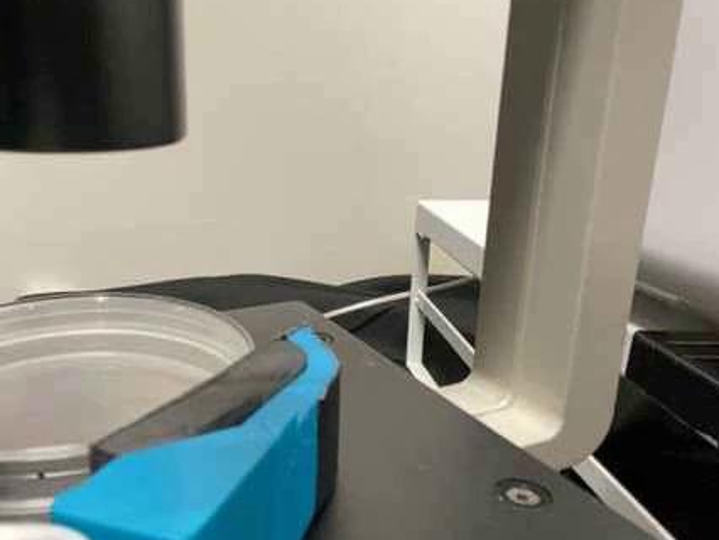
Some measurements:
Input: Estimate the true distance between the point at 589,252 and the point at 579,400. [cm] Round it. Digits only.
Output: 5
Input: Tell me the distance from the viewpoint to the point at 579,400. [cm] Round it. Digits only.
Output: 23
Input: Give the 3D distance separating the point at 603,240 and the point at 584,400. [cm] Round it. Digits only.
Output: 5
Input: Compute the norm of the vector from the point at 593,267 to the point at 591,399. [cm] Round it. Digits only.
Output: 4
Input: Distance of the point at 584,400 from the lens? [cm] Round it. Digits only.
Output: 23
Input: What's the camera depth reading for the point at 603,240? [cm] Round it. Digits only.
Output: 21
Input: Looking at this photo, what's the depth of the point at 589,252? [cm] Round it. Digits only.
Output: 21
